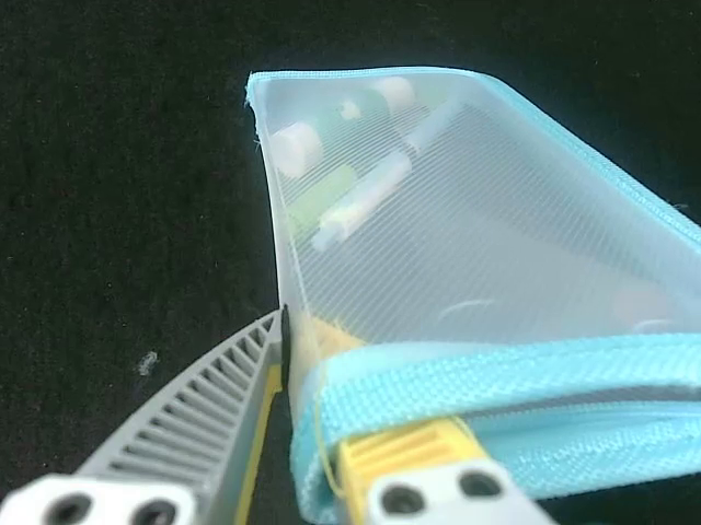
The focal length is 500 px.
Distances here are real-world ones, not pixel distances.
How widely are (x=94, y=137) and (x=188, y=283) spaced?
0.322ft

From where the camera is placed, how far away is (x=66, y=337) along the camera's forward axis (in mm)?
247

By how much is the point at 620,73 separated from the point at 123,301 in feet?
1.040

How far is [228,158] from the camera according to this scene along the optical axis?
275 mm

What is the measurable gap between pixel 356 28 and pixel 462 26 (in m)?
0.066

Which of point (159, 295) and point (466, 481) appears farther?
point (159, 295)

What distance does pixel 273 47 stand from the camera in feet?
0.962

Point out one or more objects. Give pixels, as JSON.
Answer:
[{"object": "mesh pouch", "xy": [526, 242]}]

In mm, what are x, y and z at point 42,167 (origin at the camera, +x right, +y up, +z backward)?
(-159, 48, -269)

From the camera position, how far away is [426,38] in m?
0.305

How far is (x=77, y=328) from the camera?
0.248m

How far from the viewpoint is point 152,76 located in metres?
0.279

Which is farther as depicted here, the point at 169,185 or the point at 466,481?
the point at 169,185

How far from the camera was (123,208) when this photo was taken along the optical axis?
26.2cm

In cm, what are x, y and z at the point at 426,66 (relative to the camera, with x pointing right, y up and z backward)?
(5.3, 11.4, -30.0)

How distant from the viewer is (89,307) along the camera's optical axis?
9.87 inches

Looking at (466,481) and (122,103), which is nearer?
(466,481)

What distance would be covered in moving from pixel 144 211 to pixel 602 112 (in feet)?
0.895
